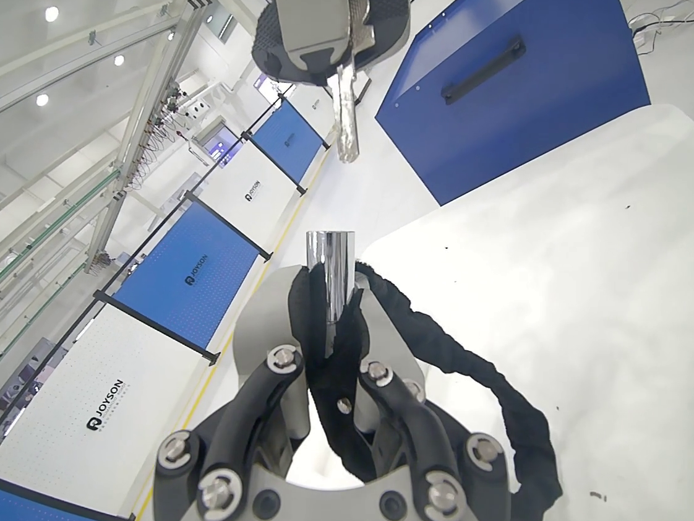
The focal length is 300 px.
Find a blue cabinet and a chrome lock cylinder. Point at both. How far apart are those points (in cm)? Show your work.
Blue cabinet: pixel (511, 70), depth: about 47.0 cm
Chrome lock cylinder: pixel (330, 261), depth: about 11.3 cm
Offset across the image: about 47.4 cm
Depth offset = 47.0 - 11.3 = 35.7 cm
Distance = sqrt(offset across the image^2 + depth offset^2) = sqrt(47.4^2 + 35.7^2) = 59.3 cm
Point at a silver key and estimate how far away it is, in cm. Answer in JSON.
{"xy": [345, 119], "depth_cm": 10.3}
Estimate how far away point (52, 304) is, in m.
4.245
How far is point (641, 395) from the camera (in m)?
0.236
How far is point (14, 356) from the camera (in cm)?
375.6
